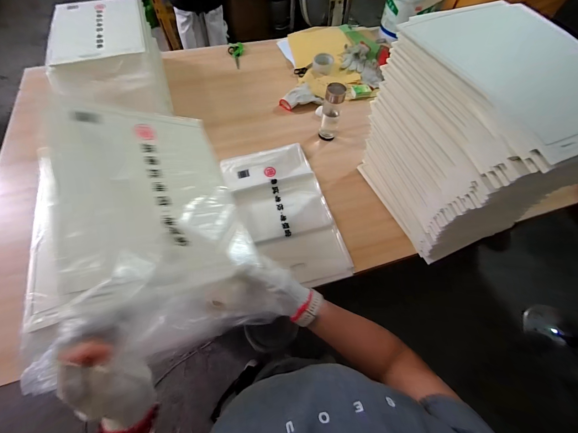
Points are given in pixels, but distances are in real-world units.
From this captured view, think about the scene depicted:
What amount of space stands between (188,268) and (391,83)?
1.926 feet

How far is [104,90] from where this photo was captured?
742 millimetres

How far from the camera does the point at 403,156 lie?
2.026ft

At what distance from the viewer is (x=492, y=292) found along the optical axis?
130.5 centimetres

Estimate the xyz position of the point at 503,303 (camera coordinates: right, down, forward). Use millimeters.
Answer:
(1105, 446, 1269)

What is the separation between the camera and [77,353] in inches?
9.12

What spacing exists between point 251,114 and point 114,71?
0.44m

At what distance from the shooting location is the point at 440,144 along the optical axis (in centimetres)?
49.0

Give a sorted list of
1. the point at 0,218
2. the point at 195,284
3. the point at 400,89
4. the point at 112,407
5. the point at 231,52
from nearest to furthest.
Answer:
1. the point at 112,407
2. the point at 195,284
3. the point at 400,89
4. the point at 0,218
5. the point at 231,52

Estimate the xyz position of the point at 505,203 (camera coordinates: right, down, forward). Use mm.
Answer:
(558, -33, 635)

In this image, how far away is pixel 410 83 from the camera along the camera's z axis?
0.52 meters

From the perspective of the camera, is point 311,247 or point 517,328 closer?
point 311,247

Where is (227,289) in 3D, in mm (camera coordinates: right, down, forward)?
(-90, 108, 365)

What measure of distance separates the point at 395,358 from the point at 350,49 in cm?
120.7

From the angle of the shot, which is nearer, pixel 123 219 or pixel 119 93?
pixel 123 219

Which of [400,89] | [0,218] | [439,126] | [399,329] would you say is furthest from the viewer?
[399,329]

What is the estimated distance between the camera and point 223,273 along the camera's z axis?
0.38 metres

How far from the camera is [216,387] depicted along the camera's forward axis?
115.6cm

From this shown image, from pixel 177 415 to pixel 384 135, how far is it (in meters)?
1.38

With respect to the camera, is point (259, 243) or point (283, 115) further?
point (283, 115)

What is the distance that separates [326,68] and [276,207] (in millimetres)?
704

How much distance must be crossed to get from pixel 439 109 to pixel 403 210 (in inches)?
11.56

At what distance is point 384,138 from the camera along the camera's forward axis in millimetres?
674
